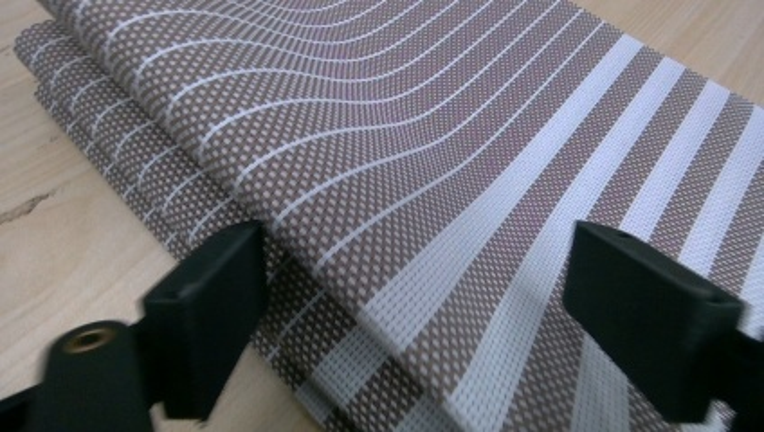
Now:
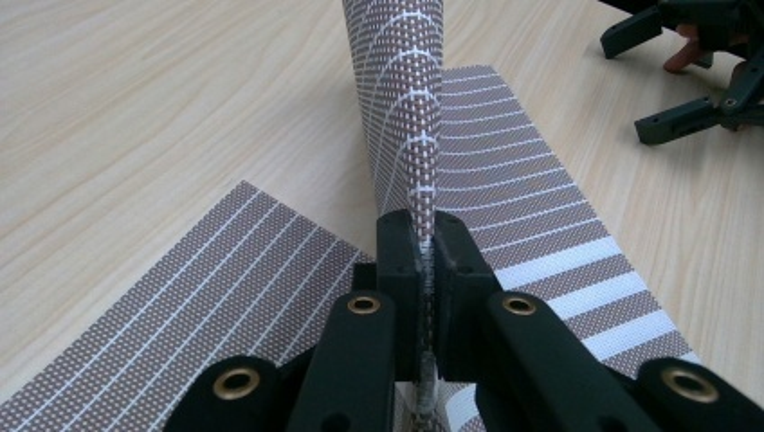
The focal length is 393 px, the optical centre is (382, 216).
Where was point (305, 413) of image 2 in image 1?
on the gripper
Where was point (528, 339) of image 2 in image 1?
on the gripper
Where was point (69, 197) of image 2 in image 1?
out of view
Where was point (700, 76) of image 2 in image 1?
out of view
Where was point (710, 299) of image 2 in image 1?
out of view
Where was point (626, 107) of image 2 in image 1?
out of view
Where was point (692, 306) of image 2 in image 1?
out of view
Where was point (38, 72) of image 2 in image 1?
out of view
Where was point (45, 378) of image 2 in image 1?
out of view
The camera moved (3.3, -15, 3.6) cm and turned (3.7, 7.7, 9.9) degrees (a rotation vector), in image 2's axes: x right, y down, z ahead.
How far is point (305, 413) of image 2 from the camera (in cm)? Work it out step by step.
Match in image 1: it moves with the camera, so can't triangulate
Estimated depth ≈ 4.9 cm
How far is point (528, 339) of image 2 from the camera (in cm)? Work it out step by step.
Match in image 1: it moves with the camera, so can't triangulate
Estimated depth ≈ 6.2 cm
